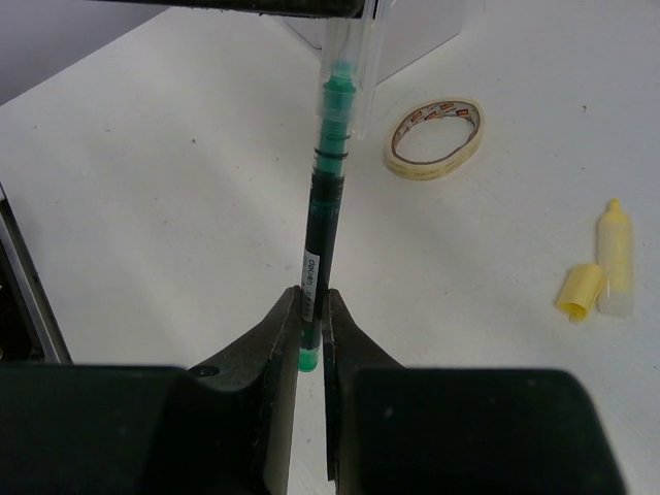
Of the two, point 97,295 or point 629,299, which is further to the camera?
point 97,295

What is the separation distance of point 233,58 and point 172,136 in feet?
0.438

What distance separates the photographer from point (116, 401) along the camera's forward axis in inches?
1.27

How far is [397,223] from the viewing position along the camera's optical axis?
1.215 feet

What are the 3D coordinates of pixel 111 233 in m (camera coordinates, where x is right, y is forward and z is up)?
(-0.225, 0.413, 0.021)

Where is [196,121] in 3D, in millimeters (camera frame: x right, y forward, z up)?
(-155, 466, 153)

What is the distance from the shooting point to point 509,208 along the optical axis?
0.360m

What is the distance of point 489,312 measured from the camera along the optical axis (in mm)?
324

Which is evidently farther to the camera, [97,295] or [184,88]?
[184,88]

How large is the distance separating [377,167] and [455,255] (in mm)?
118

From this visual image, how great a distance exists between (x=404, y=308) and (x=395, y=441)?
1.018 feet

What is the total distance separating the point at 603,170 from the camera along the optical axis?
363mm

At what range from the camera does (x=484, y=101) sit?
1.368ft

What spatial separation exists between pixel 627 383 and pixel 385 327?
0.583 ft

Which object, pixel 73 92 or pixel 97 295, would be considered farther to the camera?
pixel 73 92

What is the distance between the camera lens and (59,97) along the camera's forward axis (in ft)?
1.717

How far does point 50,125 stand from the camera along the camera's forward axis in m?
0.501

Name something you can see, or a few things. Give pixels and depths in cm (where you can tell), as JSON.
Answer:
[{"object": "clear cap", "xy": [351, 52]}, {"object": "green pen", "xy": [325, 206], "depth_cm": 12.0}, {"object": "uncapped yellow marker", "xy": [615, 258], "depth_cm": 31.2}, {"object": "tan tape ring", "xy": [436, 137]}]
